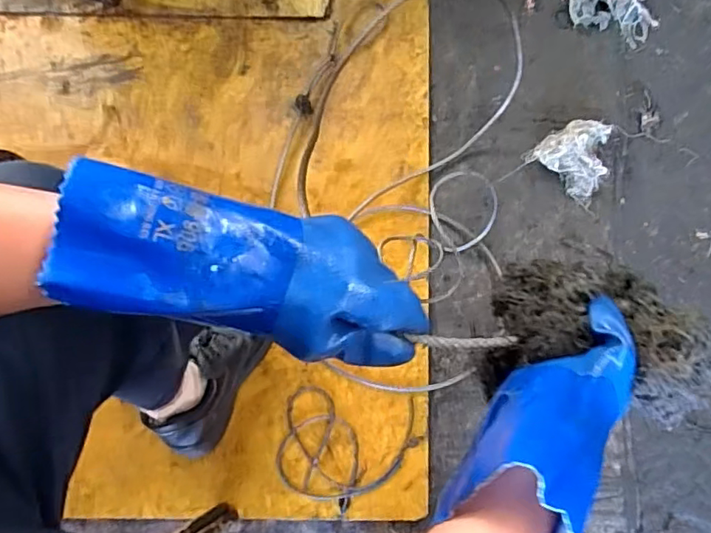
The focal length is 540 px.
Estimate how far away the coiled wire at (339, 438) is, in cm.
80.5
